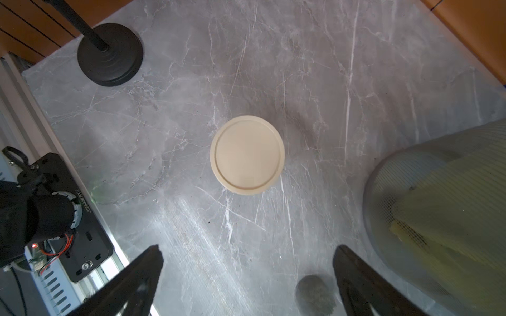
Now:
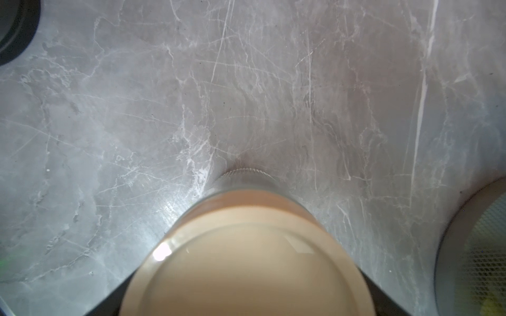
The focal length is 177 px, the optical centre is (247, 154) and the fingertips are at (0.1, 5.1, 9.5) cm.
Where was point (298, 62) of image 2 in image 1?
[278, 85]
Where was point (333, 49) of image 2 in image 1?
[297, 79]
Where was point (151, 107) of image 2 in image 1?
[197, 107]
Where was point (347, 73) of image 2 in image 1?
[305, 92]
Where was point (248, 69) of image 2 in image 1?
[250, 88]
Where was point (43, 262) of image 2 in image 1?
[128, 192]
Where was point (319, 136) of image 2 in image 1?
[290, 124]
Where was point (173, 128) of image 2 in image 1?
[208, 119]
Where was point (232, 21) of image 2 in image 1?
[242, 65]
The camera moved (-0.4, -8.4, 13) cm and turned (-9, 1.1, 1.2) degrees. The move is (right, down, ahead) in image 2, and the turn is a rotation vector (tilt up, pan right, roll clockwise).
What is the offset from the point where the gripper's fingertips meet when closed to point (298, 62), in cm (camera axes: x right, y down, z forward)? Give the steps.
In image 1: (278, 85)
Lens distortion: small
Corrected for the turn = (278, 85) rotated by (9, -1.1, -1.2) degrees = (275, 50)
Disparity in x = 275 − 298 = -23 px
Pixels from centre = 275 − 247 = 28 px
Depth = (focal length × move right − pixels from centre × move ahead) ÷ disparity = (177 × (-0.4) − 28 × 13) ÷ (-23) = (-70.8 − 364) ÷ (-23) = -434.8 ÷ (-23) = 18.9 cm
Right of the camera ≈ 5.5 cm
Down from the camera ≈ -9.2 cm
From the fingertips = (right, down, depth) − fingertips = (5.5, -9.2, 18.9) − (0.1, 5.1, 9.5) = (5.4, -14.3, 9.4) cm
Between the fingers? no
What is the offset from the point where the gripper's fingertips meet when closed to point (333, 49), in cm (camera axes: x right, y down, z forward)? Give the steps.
In image 1: (297, 79)
Lens distortion: small
Corrected for the turn = (297, 79) rotated by (9, -1.1, -1.2) degrees = (295, 43)
Disparity in x = 295 − 333 = -38 px
Pixels from centre = 295 − 247 = 48 px
Depth = (focal length × move right − pixels from centre × move ahead) ÷ disparity = (177 × (-0.4) − 48 × 13) ÷ (-38) = (-70.8 − 624) ÷ (-38) = -694.8 ÷ (-38) = 18.3 cm
Right of the camera ≈ 8.9 cm
Down from the camera ≈ -10.1 cm
From the fingertips = (right, down, depth) − fingertips = (8.9, -10.1, 18.3) − (0.1, 5.1, 9.5) = (8.8, -15.2, 8.8) cm
Between the fingers? no
